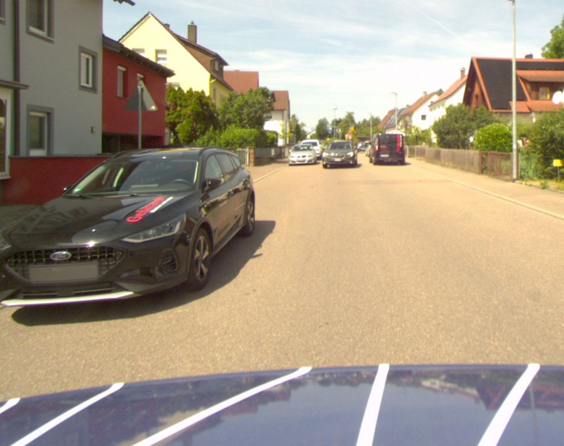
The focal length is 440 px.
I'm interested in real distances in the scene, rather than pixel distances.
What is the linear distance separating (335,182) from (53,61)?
386 inches

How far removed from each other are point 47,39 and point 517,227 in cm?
1296

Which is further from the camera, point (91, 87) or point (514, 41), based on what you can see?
point (91, 87)

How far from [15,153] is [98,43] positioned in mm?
5444

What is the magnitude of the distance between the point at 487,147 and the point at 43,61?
16.2 m

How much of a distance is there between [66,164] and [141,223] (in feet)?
25.7

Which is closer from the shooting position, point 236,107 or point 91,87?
point 91,87

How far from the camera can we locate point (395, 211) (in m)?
10.1

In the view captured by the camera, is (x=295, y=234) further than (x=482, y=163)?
No

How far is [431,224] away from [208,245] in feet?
15.3

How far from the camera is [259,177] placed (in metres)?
21.3

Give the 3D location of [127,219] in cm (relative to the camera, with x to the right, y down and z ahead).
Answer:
(-147, -8, 502)

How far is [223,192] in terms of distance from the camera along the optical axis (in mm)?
6570

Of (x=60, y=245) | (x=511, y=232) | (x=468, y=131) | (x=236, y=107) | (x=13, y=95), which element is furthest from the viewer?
(x=236, y=107)

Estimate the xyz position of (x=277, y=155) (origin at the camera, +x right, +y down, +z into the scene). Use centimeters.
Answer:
(-6, -558, 3753)

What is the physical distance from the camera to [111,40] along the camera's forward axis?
16.3 metres

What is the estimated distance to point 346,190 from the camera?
14.8m

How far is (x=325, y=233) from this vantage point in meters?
8.24

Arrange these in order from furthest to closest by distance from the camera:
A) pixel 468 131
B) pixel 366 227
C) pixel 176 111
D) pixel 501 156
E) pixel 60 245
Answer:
pixel 176 111 > pixel 468 131 > pixel 501 156 > pixel 366 227 > pixel 60 245

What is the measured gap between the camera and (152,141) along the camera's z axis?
22229mm

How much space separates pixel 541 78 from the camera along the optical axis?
3403 centimetres

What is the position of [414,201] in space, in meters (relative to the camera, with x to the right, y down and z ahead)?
(3.59, -0.53, 11.53)

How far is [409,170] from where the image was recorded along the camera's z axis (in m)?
22.3
